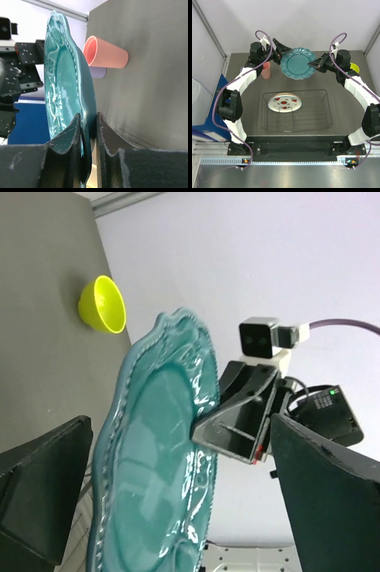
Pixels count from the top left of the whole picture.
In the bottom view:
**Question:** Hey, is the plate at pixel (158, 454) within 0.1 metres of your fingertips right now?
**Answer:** yes

